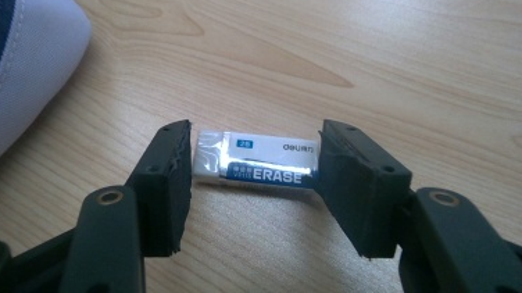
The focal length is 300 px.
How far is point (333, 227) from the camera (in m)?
0.10
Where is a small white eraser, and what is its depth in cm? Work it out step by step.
Pixel: (256, 161)
Endpoints: (195, 155), (317, 164)
Size in the image = sqrt((317 - 195)^2 + (164 - 155)^2) = 122 px
Actual size: about 3.7 cm
Distance = focal length * actual size / size in the image = 300 * 3.7 / 122 = 9.1 cm
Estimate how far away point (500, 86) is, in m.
0.13
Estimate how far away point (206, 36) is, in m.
0.14
